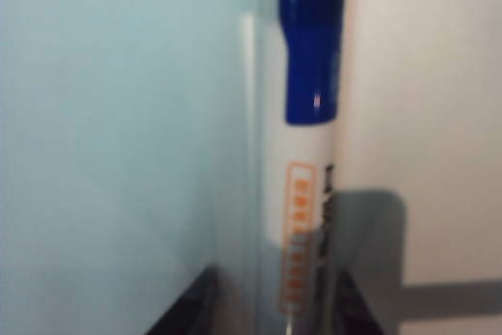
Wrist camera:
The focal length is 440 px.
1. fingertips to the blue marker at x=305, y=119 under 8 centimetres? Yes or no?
Yes.
